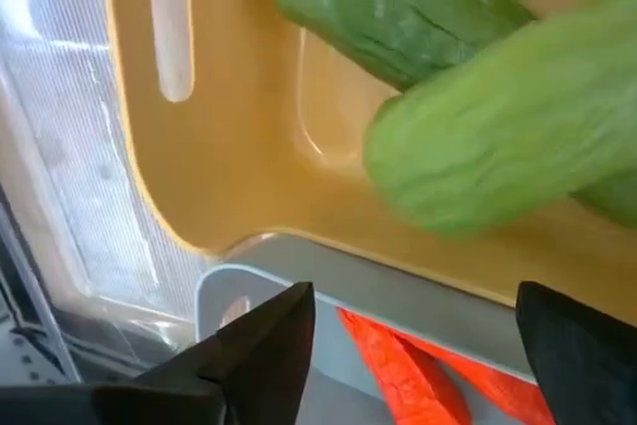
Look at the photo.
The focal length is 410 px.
The distance from the fingertips to the light green cucumber at column 564, row 114 is 6.2 cm.
